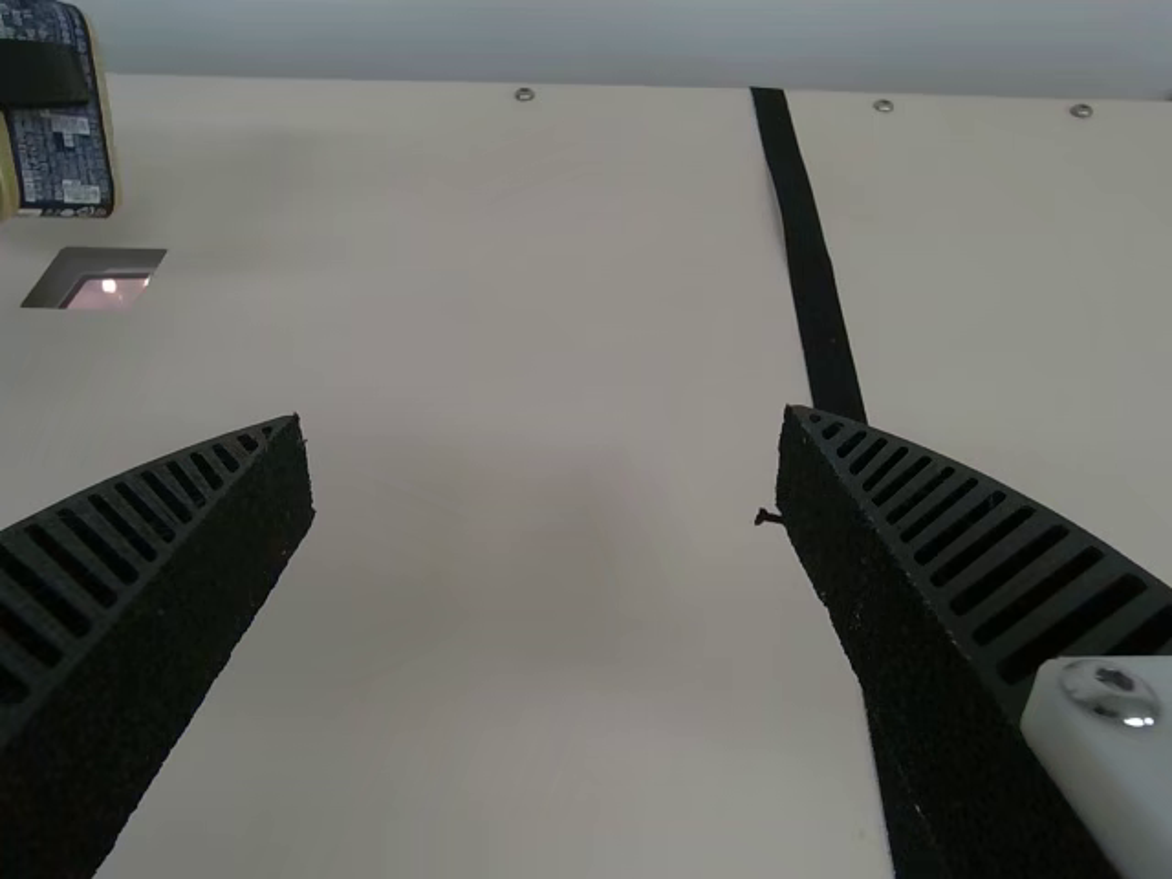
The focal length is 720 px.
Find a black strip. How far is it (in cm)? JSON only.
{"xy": [43, 74], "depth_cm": 30.0}
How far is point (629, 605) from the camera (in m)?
0.290
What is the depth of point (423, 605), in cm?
29.0
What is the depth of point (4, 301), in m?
0.394
